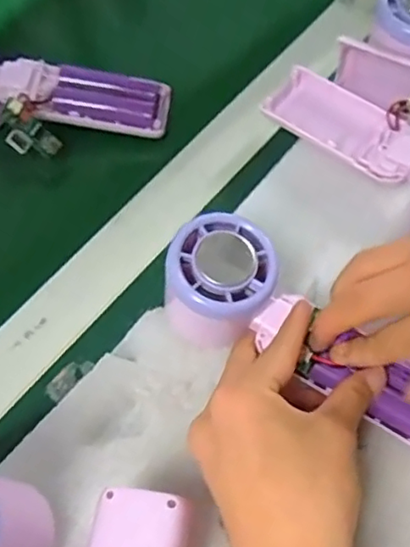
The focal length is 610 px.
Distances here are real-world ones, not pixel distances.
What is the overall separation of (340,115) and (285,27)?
25.0cm

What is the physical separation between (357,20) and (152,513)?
1.338 ft

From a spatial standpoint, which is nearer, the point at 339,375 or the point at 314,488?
the point at 314,488

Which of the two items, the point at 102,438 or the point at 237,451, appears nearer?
the point at 237,451

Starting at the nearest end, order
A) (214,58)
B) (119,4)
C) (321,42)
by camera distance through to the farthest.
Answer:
(321,42), (119,4), (214,58)

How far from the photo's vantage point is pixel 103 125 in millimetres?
433

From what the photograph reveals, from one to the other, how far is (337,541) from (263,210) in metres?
0.23

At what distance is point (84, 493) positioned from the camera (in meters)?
0.30

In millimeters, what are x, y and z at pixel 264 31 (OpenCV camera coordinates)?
(60, -225, 624)

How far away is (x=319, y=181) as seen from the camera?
0.40 metres

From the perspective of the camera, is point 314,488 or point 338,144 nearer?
point 314,488

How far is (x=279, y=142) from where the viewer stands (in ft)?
1.35

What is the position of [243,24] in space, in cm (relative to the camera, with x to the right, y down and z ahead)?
(3.9, -22.8, 61.7)

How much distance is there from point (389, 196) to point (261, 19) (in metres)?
0.30

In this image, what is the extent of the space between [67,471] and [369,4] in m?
0.41

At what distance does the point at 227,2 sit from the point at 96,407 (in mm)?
420

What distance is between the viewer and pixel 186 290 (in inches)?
11.84

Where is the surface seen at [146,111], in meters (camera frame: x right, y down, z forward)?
(-0.037, -0.104, 0.435)

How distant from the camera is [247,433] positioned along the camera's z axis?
0.805 ft

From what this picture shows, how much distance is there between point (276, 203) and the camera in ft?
1.32

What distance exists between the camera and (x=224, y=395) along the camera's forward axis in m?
0.26

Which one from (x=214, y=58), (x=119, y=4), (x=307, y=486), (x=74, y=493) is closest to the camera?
(x=307, y=486)

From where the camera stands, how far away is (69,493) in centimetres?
30.3
